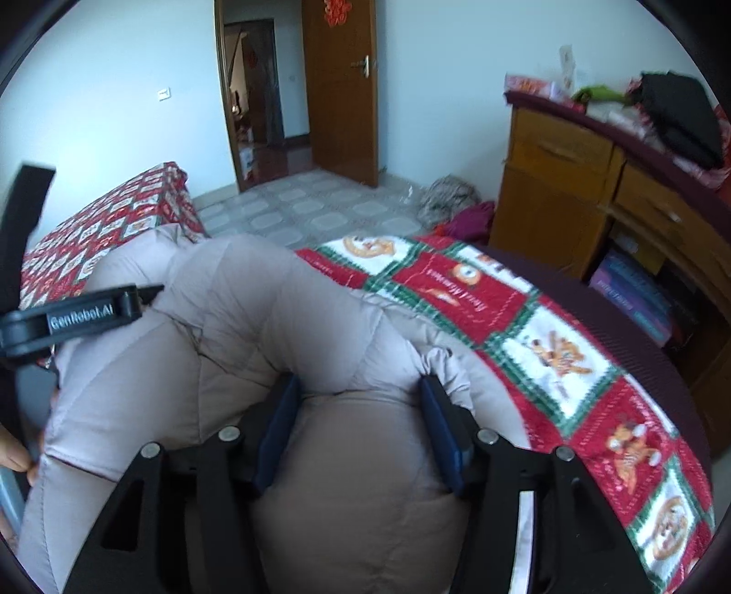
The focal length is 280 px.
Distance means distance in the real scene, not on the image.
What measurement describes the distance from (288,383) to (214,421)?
1.70 inches

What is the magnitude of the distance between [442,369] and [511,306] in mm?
108

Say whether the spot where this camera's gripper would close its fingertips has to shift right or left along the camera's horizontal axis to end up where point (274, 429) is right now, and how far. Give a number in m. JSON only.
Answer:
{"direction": "left", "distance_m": 0.027}

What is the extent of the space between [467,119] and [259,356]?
1660 mm

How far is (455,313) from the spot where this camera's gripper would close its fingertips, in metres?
0.096

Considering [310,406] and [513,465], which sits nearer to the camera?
[513,465]

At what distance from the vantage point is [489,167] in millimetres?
1259

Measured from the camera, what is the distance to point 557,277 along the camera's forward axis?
219 millimetres

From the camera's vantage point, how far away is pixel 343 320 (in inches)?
4.59

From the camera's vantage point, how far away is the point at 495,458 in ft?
0.206

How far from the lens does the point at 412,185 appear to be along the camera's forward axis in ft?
5.889

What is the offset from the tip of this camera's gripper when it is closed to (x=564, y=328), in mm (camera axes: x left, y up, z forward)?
(-153, 23, 37)

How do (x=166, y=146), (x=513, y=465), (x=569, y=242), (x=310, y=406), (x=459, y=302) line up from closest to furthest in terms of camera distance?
(x=513, y=465) < (x=310, y=406) < (x=459, y=302) < (x=569, y=242) < (x=166, y=146)

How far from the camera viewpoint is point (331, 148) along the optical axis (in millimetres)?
2214

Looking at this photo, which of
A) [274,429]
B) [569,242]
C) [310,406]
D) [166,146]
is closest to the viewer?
[274,429]

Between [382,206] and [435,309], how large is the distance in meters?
1.698

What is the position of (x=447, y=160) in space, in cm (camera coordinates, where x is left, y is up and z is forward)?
(-55.7, 92.1, 146.9)

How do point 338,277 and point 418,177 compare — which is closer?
point 338,277

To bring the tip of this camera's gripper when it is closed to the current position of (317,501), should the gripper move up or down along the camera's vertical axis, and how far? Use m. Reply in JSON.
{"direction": "down", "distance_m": 0.019}

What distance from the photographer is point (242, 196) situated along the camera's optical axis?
2012mm

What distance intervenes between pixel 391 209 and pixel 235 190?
4.284ft

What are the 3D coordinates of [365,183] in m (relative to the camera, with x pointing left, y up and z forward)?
(-0.074, 1.006, 2.062)

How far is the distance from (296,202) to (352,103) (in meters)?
0.907

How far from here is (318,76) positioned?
70.16 inches

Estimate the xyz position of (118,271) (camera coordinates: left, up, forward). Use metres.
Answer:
(0.198, 0.033, 0.167)

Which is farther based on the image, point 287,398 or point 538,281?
point 538,281

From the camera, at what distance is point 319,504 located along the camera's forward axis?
0.218 feet
